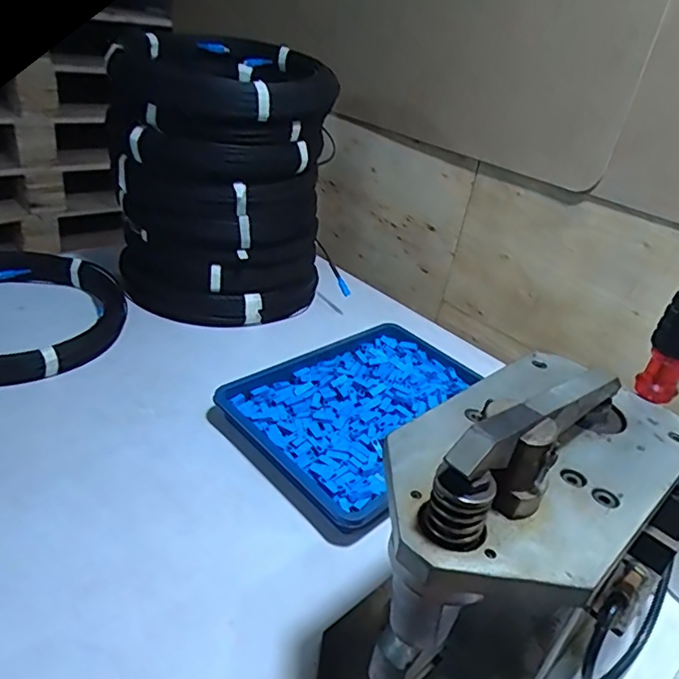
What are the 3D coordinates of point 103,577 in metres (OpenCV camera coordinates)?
(-0.198, 0.200, 0.473)

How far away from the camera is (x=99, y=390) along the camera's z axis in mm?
664

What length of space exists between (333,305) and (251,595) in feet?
1.727

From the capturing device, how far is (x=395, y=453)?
0.328 m

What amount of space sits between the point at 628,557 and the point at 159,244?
68.6cm

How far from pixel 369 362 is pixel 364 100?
51.4 centimetres

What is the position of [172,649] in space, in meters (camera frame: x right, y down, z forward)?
(-0.130, 0.240, 0.436)

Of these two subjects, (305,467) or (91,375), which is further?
(91,375)

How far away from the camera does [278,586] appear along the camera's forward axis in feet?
1.621

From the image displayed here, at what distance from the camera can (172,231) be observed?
0.799m

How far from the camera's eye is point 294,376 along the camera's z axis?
0.706 meters

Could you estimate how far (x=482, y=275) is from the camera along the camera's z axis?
38.56 inches

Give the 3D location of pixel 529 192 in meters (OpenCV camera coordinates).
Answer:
(0.294, -0.228, 0.872)

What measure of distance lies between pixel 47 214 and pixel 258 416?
1.001 meters

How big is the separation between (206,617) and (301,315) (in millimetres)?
513

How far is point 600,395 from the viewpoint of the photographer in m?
0.357

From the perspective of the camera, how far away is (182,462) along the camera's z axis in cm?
58.8

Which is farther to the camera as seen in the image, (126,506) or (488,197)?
(488,197)

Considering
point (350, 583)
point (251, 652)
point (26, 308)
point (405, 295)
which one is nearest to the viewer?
point (251, 652)

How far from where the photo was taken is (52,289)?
82.0 centimetres

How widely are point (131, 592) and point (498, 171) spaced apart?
2.526 ft

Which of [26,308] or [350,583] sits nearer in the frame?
[350,583]

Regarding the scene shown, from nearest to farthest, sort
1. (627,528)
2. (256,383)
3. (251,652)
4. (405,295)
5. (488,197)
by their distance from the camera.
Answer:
1. (627,528)
2. (251,652)
3. (256,383)
4. (488,197)
5. (405,295)
